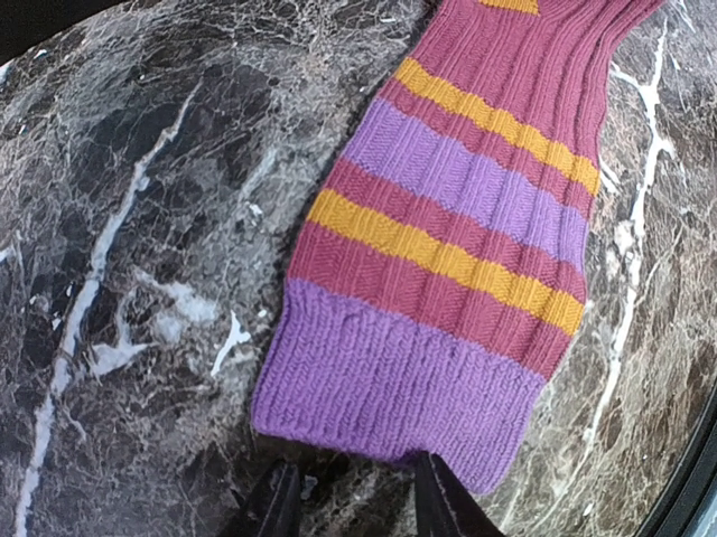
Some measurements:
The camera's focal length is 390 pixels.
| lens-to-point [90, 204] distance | 9.7 centimetres. |
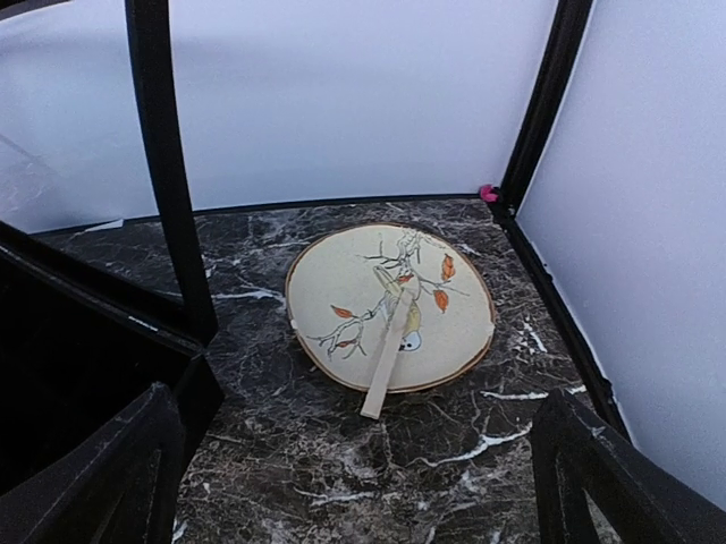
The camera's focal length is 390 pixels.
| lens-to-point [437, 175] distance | 52.9 centimetres. |
